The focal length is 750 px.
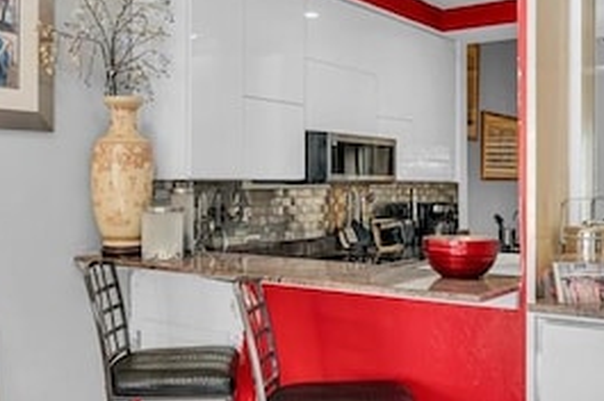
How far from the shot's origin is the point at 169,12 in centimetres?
321

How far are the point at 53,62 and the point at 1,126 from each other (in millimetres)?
348

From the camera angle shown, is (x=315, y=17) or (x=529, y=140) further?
(x=315, y=17)

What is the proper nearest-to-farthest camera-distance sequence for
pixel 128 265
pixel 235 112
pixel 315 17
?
pixel 128 265 < pixel 235 112 < pixel 315 17

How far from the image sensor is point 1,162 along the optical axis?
8.99 ft

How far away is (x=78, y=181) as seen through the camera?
3038 mm

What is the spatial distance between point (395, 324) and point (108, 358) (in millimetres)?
1000

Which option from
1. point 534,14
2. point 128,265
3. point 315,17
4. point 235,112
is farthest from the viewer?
point 315,17

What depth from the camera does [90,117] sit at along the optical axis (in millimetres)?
3098

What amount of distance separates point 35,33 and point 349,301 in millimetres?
1587

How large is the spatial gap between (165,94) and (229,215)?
2.91 feet

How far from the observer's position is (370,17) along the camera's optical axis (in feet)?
15.7

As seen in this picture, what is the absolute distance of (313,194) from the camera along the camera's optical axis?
475 centimetres

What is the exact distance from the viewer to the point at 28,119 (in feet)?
9.21

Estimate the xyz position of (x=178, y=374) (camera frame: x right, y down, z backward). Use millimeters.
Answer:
(-418, 580, -2488)

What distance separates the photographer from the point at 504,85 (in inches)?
254

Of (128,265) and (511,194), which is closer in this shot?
(128,265)

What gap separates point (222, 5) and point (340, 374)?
5.67 ft

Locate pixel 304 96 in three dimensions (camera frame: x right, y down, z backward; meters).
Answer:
(0.00, -0.57, -4.12)

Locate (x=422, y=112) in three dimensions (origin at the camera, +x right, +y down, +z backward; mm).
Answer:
(851, -640, -5488)

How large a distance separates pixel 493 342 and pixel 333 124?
2226 millimetres

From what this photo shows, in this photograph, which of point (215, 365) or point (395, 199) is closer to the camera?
point (215, 365)

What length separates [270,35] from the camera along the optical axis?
3.76 meters
